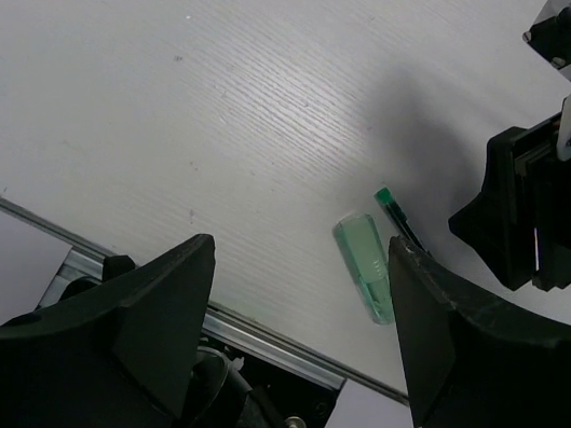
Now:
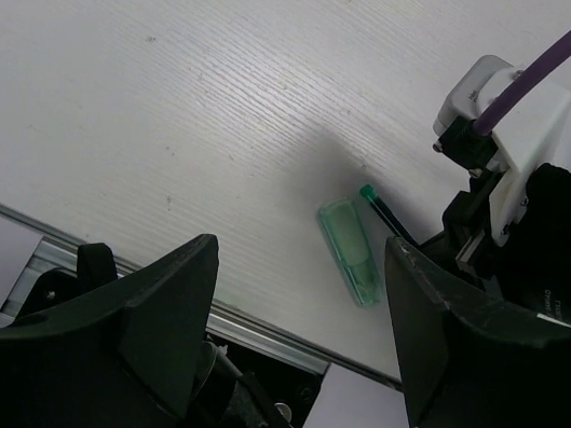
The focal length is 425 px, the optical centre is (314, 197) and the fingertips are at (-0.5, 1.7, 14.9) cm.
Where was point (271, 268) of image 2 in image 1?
[288, 282]
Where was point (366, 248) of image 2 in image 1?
[384, 264]
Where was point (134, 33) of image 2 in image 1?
[162, 53]
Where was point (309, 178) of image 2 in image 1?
[328, 194]
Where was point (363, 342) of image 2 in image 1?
[380, 359]
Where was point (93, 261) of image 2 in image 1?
[116, 271]
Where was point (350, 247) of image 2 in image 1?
[367, 263]
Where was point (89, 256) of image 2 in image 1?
[112, 266]
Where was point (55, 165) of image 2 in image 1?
[85, 178]
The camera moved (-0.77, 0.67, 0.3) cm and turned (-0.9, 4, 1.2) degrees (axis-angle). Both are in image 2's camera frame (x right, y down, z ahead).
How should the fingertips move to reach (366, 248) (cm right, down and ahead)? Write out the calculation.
Match in image 1: (384, 264)
Lens distortion: small
Without the rotation = (384, 264) rotated by (0.9, -4, -1.2) degrees = (355, 255)
Disparity in x = 355 − 366 = -11 px
Pixels from centre = 355 − 314 = 41 px
Depth = (focal length × move right − pixels from centre × move ahead) ÷ disparity = (425 × (-0.77) − 41 × 0.3) ÷ (-11) = (-327.25 − 12.3) ÷ (-11) = -339.55 ÷ (-11) = 30.9 cm
Right of the camera = (x − centre x) × depth ÷ focal length = (366 − 314) × 30.9 ÷ 425 = 3.8 cm
Down from the camera = (y − centre y) × depth ÷ focal length = (248 − 197) × 30.9 ÷ 425 = 3.7 cm
Offset = (right, down, depth) − fingertips = (3.8, 3.7, 30.9) − (-0.5, 1.7, 14.9) = (4.3, 2.0, 16.0) cm
Between the fingers? no
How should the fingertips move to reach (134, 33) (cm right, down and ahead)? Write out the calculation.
Match in image 1: (162, 53)
Lens distortion: small
Without the rotation = (162, 53) rotated by (0.9, -4, -1.2) degrees = (123, 45)
Disparity in y = 45 − 33 = 12 px
Pixels from centre = 45 − 197 = -152 px
Depth = (focal length × move down − pixels from centre × move ahead) ÷ disparity = (425 × 0.67 − (-152) × 0.3) ÷ 12 = (284.75 − (-45.6)) ÷ 12 = 330.35 ÷ 12 = 27.5 cm
Right of the camera = (x − centre x) × depth ÷ focal length = (134 − 314) × 27.5 ÷ 425 = -11.6 cm
Down from the camera = (y − centre y) × depth ÷ focal length = (33 − 197) × 27.5 ÷ 425 = -10.6 cm
Offset = (right, down, depth) − fingertips = (-11.6, -10.6, 27.5) − (-0.5, 1.7, 14.9) = (-11.1, -12.3, 12.6) cm
Between the fingers? no
